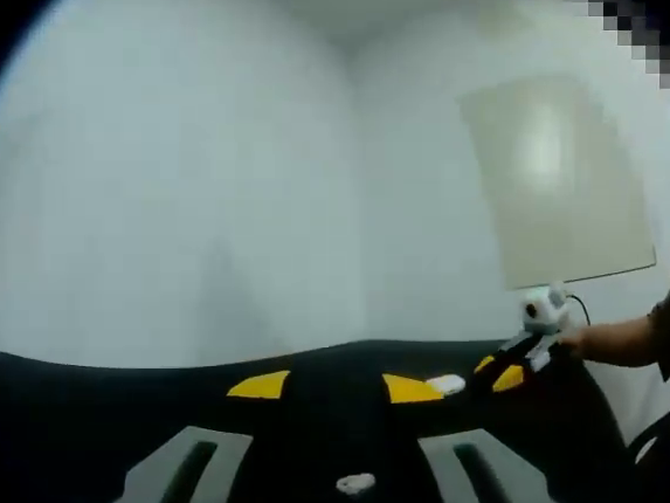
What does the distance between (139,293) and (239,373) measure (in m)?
0.27

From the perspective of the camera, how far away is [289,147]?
2.474 feet

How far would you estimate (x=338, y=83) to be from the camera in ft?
3.36

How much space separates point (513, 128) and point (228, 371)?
3.507 ft

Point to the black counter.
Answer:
(95, 406)

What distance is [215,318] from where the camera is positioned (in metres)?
0.51

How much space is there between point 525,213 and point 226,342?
0.89 m

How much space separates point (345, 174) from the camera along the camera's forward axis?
93.4 centimetres

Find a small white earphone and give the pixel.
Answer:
(357, 483)

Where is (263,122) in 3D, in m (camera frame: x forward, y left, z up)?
(0.693, 0.227, 0.414)

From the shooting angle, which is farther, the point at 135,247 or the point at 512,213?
the point at 512,213

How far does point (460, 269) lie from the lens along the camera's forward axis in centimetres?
69.9

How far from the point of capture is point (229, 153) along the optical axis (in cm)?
59.9

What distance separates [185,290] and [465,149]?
933 mm

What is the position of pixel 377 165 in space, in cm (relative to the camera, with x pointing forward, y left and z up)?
(95.8, -17.0, 35.0)

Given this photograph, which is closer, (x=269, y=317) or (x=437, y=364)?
(x=437, y=364)

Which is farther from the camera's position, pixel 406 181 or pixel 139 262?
pixel 406 181

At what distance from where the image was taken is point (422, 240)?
0.80m

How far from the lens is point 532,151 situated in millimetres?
557
